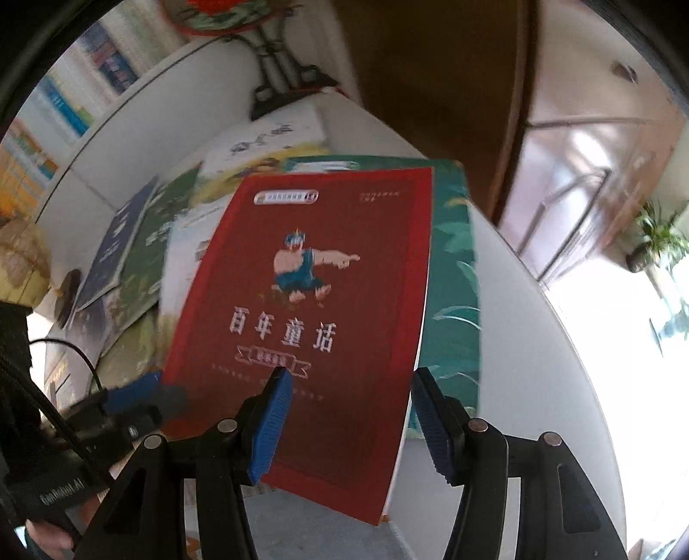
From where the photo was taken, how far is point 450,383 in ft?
0.42

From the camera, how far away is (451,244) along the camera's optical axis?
166 mm

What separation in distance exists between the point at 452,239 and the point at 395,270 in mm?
53

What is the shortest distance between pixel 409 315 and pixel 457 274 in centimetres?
4.8

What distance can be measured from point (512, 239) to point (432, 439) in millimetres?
291

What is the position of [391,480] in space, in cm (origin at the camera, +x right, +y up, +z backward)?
(2.2, -9.3, -9.7)

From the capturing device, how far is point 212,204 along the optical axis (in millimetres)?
230

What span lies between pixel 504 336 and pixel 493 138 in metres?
0.15

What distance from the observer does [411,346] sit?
127mm

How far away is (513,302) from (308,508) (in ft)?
0.61

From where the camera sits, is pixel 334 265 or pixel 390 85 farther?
pixel 390 85

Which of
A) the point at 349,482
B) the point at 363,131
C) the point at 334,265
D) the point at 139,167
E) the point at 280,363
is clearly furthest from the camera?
the point at 139,167

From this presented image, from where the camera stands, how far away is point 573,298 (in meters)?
0.78

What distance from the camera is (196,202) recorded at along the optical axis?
25.4 centimetres

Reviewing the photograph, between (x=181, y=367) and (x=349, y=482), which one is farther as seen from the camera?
(x=181, y=367)

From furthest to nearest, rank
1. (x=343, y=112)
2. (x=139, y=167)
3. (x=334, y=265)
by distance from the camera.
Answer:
1. (x=139, y=167)
2. (x=343, y=112)
3. (x=334, y=265)

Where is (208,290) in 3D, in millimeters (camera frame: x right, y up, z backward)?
(-95, -6, -169)

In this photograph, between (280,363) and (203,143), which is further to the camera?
(203,143)

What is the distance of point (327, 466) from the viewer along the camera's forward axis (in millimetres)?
108

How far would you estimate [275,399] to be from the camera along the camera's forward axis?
8.9 cm

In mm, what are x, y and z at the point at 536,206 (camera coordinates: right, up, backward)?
(217, 89, -237)

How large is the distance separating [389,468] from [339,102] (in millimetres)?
399

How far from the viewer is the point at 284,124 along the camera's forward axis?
30.3 centimetres
